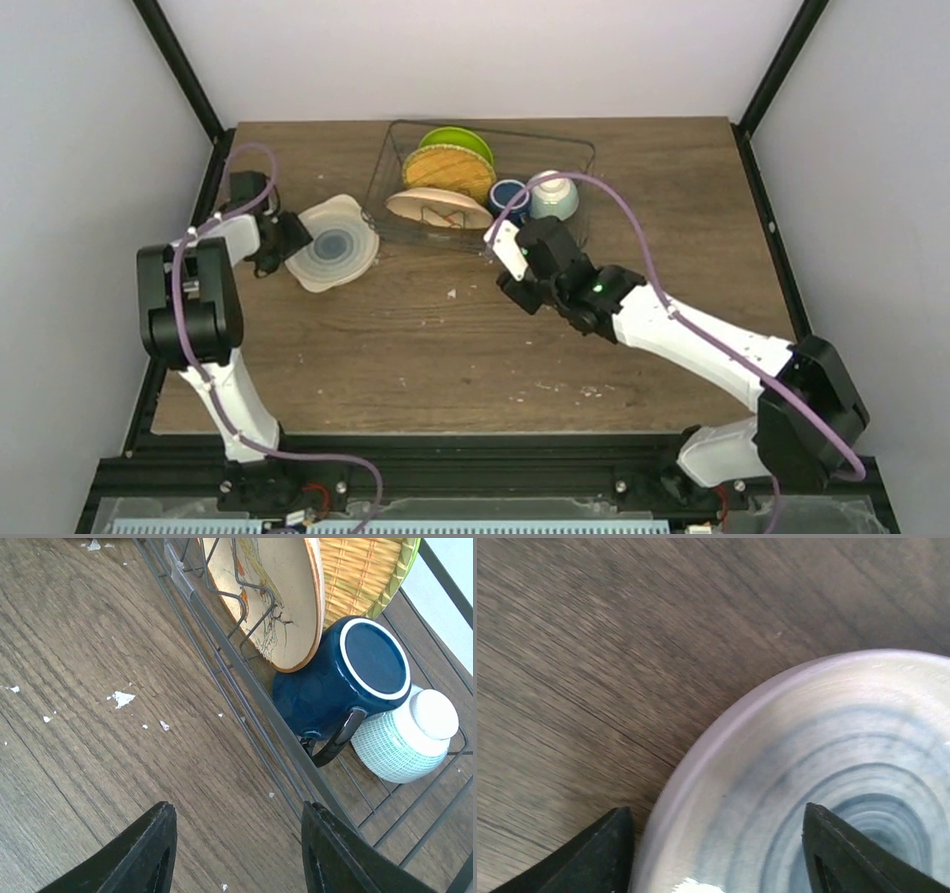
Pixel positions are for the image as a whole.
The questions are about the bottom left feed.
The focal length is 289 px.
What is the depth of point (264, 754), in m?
0.28
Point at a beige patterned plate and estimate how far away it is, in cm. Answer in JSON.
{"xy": [277, 597], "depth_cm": 22.0}
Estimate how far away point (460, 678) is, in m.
0.42
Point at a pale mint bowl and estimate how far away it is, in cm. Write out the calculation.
Location: (407, 734)
Edges: (368, 767), (453, 705)
Size in the image = √((453 - 368)² + (767 - 705)²) = 105 px
Physical size ≈ 9.6 cm
Depth = focal length · physical size / size in the image = 289 · 9.6 / 105 = 26.4 cm
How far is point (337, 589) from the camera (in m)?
0.26
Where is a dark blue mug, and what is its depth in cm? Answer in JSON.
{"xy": [336, 678], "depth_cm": 20.9}
